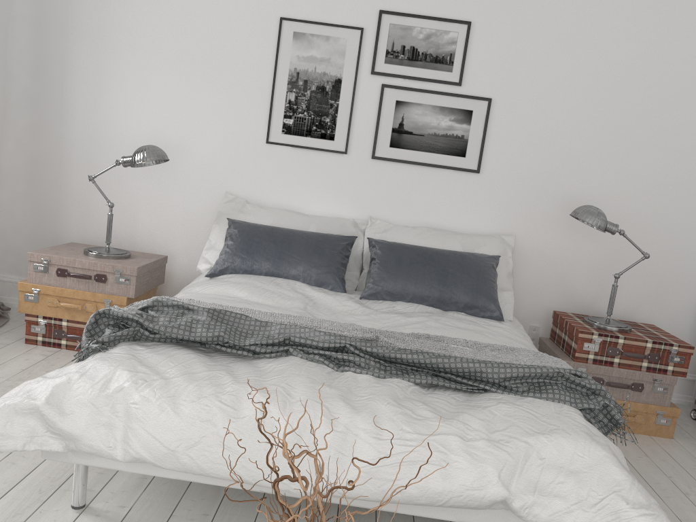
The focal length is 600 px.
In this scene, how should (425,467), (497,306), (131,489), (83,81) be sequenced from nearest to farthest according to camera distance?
(425,467) < (131,489) < (497,306) < (83,81)

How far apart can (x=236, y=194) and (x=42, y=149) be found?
4.47ft

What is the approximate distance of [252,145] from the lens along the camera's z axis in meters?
4.04

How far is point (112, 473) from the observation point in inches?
91.0

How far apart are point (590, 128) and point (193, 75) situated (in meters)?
2.63

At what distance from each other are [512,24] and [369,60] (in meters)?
0.94

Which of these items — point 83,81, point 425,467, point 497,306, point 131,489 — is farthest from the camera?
point 83,81

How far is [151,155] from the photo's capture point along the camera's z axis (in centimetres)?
349

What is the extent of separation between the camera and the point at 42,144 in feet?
13.5

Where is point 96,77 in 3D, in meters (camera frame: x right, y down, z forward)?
(-1.68, -1.22, 4.02)

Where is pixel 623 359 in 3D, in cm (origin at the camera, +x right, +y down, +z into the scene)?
(156, 56, 341)

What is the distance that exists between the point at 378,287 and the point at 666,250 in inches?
80.3

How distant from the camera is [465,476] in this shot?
1800 millimetres

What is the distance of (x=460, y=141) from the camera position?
396 cm

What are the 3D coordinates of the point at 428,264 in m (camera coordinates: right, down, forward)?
(0.47, 0.02, 3.52)

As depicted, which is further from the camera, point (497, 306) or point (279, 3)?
point (279, 3)

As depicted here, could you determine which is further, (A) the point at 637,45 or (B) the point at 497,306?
(A) the point at 637,45

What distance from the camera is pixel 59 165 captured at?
4.12 meters

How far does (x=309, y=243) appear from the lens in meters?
3.57

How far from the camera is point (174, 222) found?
4136 millimetres

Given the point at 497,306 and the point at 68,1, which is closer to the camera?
the point at 497,306

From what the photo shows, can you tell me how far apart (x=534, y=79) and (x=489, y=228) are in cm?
100

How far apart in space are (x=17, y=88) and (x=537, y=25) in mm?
3456
